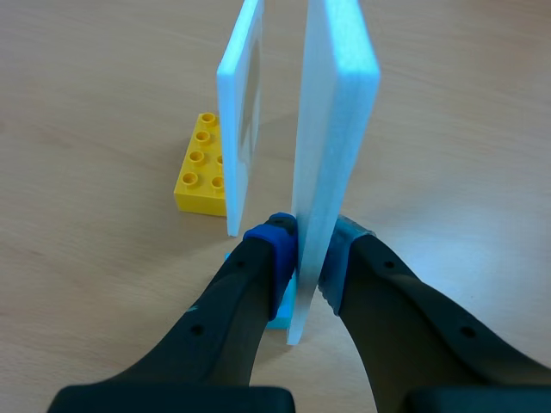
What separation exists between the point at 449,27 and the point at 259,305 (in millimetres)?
351

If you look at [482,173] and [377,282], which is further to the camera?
[482,173]

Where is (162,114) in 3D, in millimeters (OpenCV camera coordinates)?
(-79, -68, 231)

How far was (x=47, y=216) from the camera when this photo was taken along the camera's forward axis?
0.609 feet

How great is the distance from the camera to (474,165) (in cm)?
23.6

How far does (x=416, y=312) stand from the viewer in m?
0.072

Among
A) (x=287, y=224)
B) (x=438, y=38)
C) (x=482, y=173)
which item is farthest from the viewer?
(x=438, y=38)

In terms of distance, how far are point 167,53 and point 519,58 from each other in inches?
12.30

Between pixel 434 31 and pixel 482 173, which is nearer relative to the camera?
pixel 482 173

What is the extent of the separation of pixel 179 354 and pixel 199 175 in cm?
13.3

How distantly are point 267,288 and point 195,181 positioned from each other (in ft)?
0.328

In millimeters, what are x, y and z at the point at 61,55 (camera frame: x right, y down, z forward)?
(-162, -118, 250)

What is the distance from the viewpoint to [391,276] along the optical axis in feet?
0.279

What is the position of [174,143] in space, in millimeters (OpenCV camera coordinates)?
(-67, -45, 219)

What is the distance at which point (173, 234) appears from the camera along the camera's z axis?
0.187 meters

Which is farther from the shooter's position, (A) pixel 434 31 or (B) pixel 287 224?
(A) pixel 434 31

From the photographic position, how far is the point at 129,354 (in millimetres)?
156

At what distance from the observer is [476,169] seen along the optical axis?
9.23 inches

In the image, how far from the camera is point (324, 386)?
0.514 ft

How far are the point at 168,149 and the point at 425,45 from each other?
248mm

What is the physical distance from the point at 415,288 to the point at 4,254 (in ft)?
0.647

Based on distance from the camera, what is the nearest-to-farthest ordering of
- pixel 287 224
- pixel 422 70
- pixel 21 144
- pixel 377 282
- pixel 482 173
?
1. pixel 377 282
2. pixel 287 224
3. pixel 21 144
4. pixel 482 173
5. pixel 422 70

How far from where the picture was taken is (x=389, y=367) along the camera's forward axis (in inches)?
3.28
